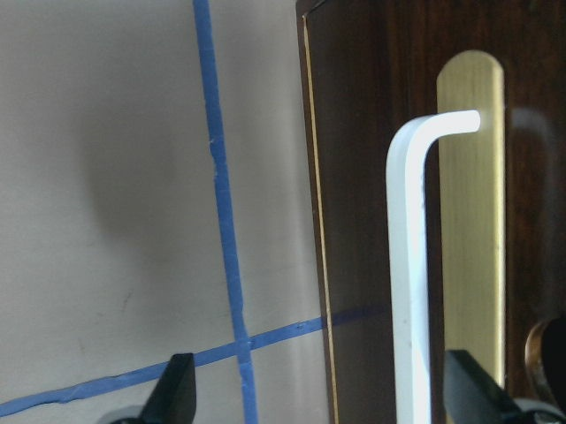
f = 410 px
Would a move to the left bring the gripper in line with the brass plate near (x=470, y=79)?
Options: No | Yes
No
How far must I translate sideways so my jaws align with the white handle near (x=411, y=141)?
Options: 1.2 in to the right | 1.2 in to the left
1.2 in to the right
